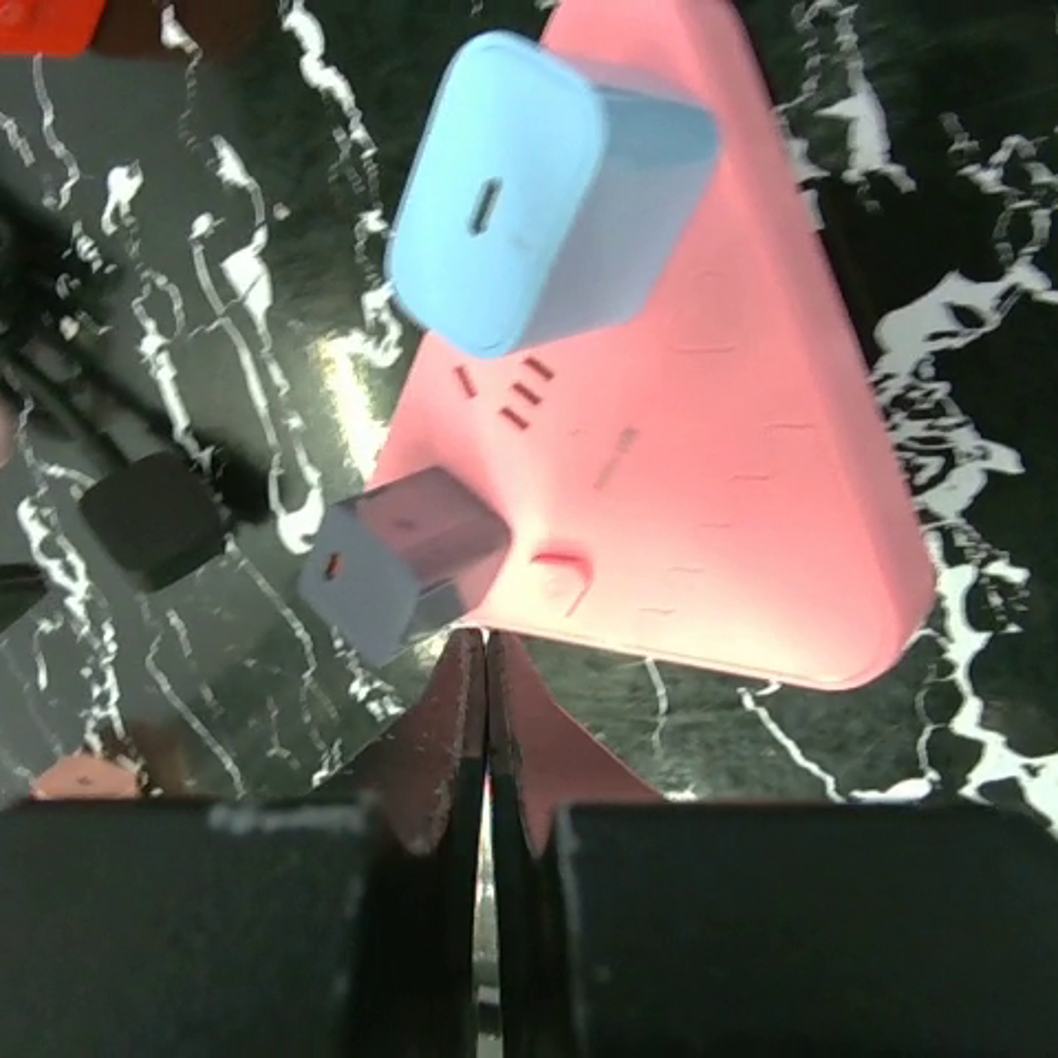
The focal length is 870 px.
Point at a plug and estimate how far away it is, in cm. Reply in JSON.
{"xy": [157, 519], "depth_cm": 26.1}
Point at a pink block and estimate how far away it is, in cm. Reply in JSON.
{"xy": [691, 468], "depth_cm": 16.2}
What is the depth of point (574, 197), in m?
0.115
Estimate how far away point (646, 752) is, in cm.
25.0
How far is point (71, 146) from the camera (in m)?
0.248
